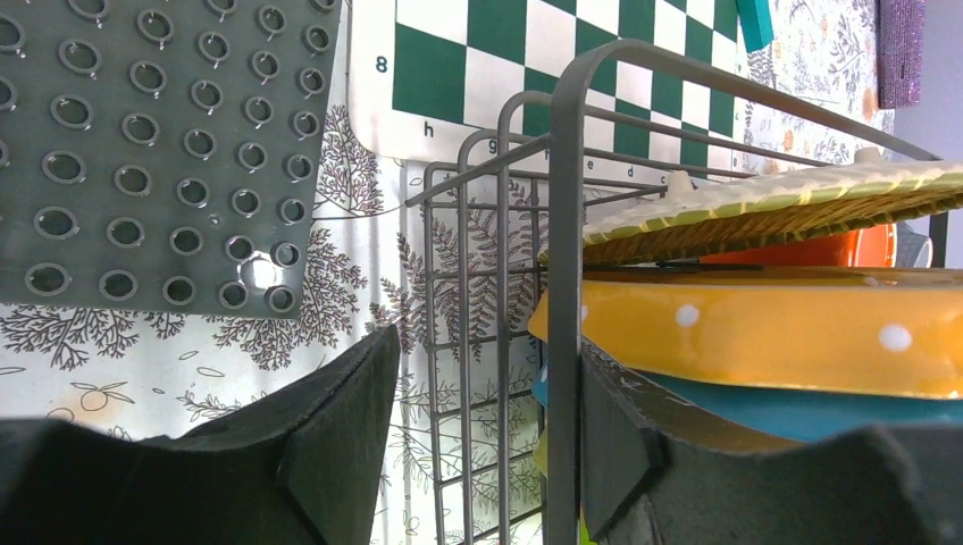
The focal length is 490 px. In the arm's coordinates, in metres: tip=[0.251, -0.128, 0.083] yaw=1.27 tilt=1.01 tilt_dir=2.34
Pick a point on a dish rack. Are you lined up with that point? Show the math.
Dish rack: at (583, 380)
Going straight down, the gripper lands at: (371, 316)
Error right in the picture ≈ 0.001 m
Error up in the picture ≈ -0.005 m
Picture right, in the arm's axes = (cos(yaw), sin(yaw)) = (cos(1.27), sin(1.27)) = (0.296, 0.955)
Picture up, in the arm's axes = (-sin(yaw), cos(yaw)) = (-0.955, 0.296)
Move = error right * picture right + error up * picture up = 0.001 * (0.296, 0.955) + (-0.005) * (-0.955, 0.296) = (0.005, -0.001) m
New position = tip + move = (0.251, -0.128) + (0.005, -0.001) = (0.256, -0.129) m
Distance to move = sqrt(0.005^2 + (-0.001)^2) = 0.005 m
Lined up (within 0.02 m)? 0.005 < 0.02, so yes
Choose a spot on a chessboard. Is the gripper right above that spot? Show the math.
Chessboard: at (446, 53)
Going straight down, the gripper lands at: (371, 316)
Error right in the picture ≈ 0.033 m
Error up in the picture ≈ 0.118 m
Picture right, in the arm's axes = (cos(yaw), sin(yaw)) = (cos(1.27), sin(1.27)) = (0.296, 0.955)
Picture up, in the arm's axes = (-sin(yaw), cos(yaw)) = (-0.955, 0.296)
Move = error right * picture right + error up * picture up = 0.033 * (0.296, 0.955) + 0.118 * (-0.955, 0.296) = (-0.103, 0.066) m
New position = tip + move = (0.251, -0.128) + (-0.103, 0.066) = (0.148, -0.062) m
Distance to move = sqrt((-0.103)^2 + 0.066^2) = 0.122 m
Lined up (within 0.02 m)? 0.122 >= 0.02, so no
